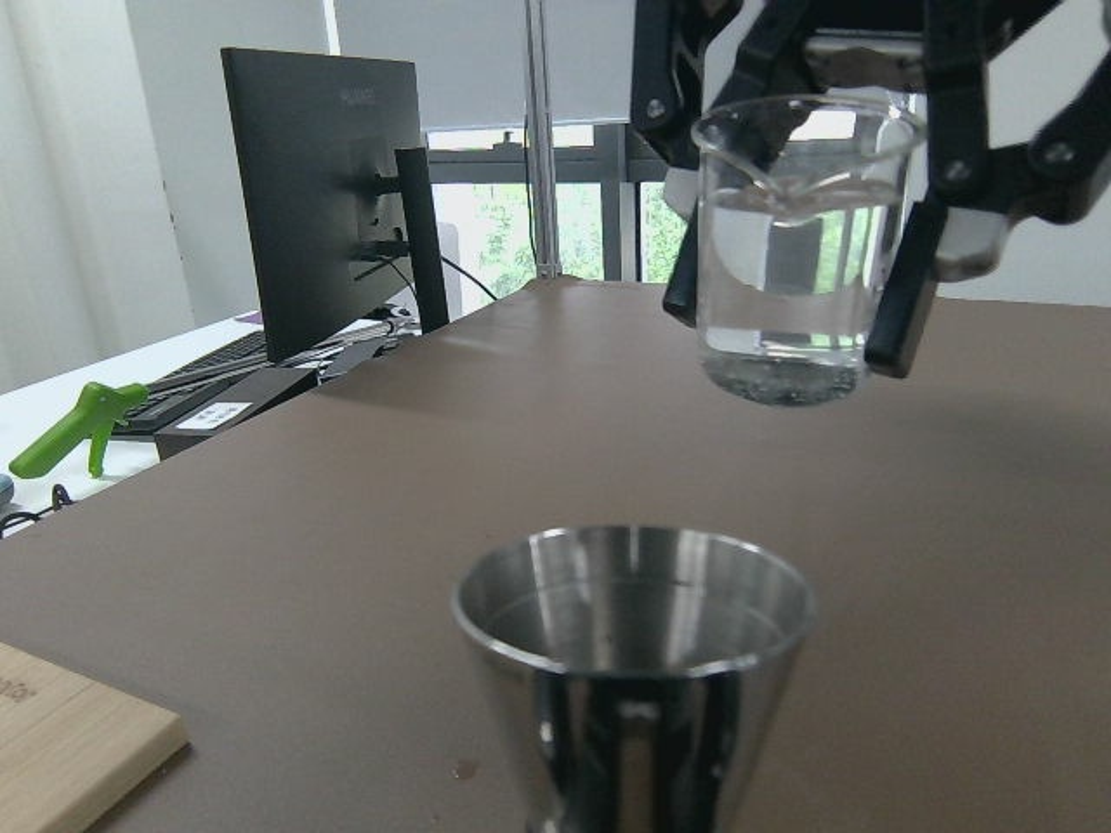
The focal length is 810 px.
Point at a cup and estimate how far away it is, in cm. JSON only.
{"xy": [634, 646], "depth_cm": 25.6}
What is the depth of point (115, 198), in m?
2.219
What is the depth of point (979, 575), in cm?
49.4
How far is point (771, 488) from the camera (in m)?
0.616
